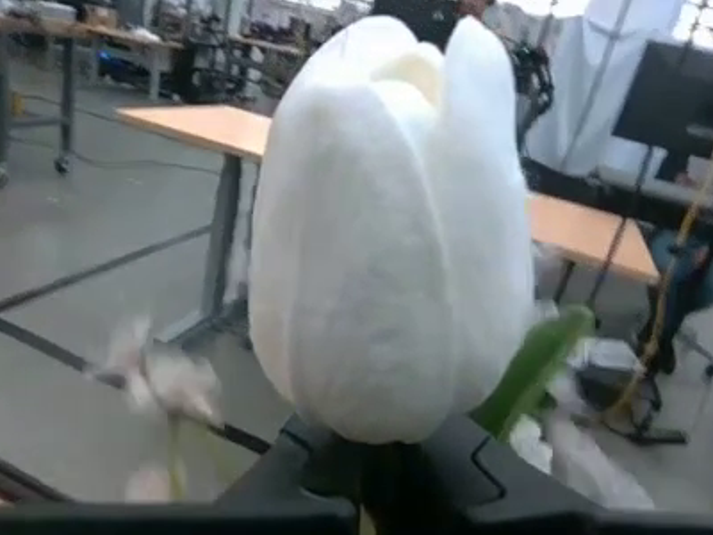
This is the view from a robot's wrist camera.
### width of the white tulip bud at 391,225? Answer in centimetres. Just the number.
3.7

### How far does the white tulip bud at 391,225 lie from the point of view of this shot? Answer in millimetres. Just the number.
70

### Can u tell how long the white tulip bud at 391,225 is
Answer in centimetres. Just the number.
6.2

